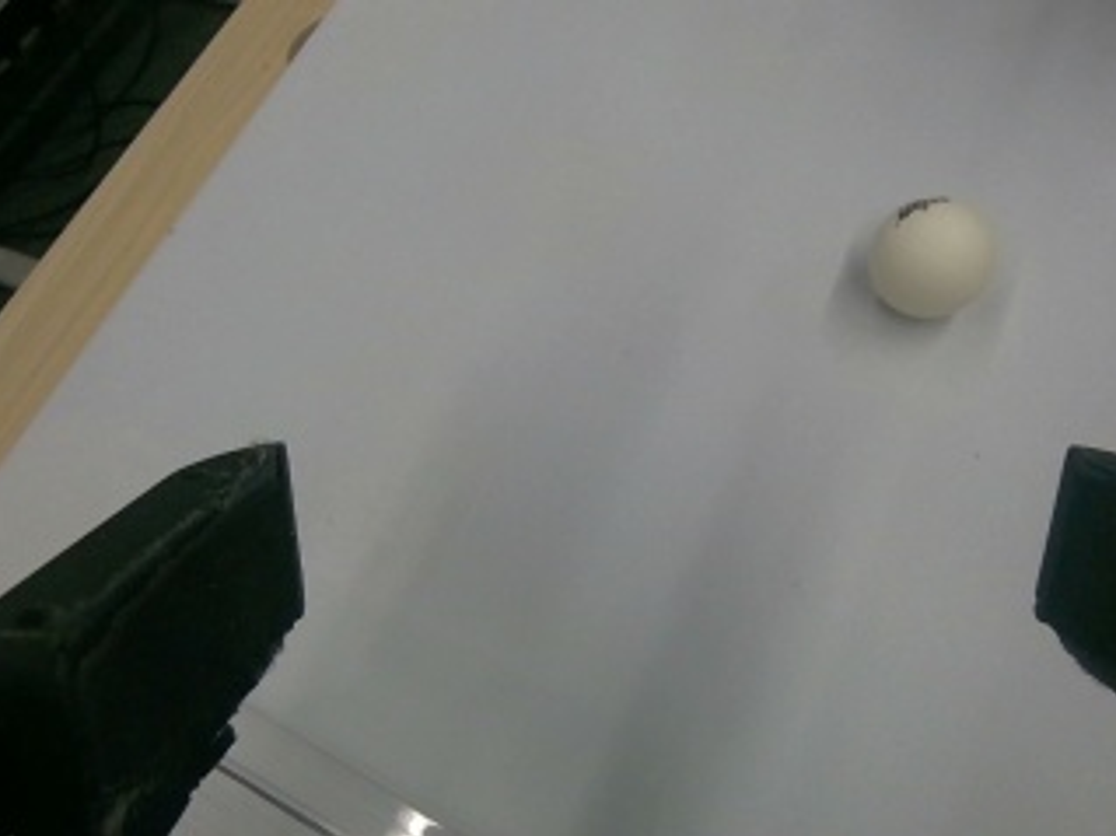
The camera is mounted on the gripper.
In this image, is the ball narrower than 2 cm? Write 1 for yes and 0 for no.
0

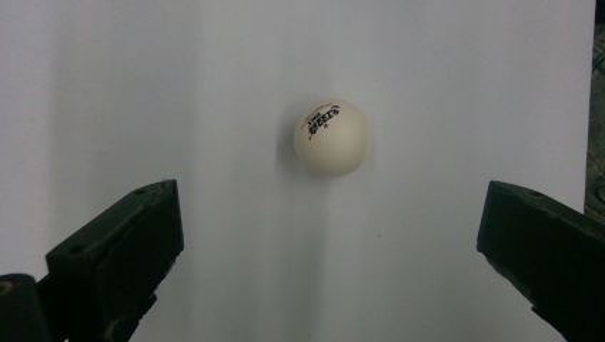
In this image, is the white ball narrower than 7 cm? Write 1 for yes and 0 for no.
1

